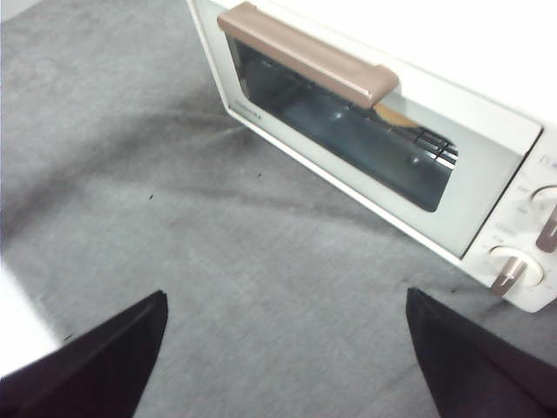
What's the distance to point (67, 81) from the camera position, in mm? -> Approximately 573 millimetres
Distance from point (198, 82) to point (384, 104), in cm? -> Approximately 34.8 centimetres
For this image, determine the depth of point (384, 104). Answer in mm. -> Approximately 263 millimetres
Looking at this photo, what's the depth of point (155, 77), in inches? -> Approximately 21.8 inches
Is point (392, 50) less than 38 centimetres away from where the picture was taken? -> Yes
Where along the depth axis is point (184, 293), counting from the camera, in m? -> Approximately 0.382 metres
